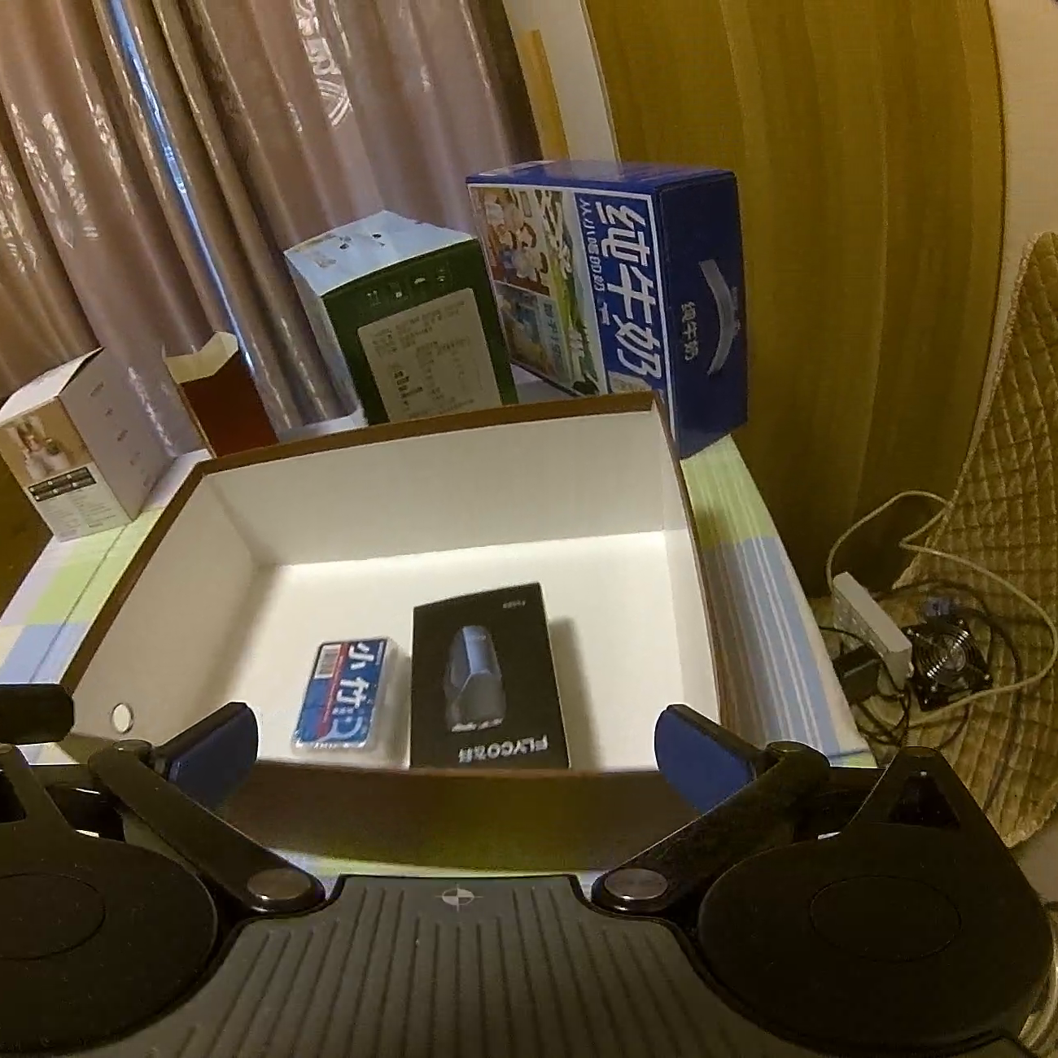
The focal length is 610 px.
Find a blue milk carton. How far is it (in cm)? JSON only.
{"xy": [614, 266], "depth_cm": 41.9}
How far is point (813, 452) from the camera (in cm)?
66.4
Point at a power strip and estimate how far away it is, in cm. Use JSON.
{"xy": [858, 615], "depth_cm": 59.1}
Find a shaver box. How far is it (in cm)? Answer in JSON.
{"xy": [487, 706], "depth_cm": 30.7}
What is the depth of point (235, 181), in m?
1.129
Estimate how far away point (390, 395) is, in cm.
45.9
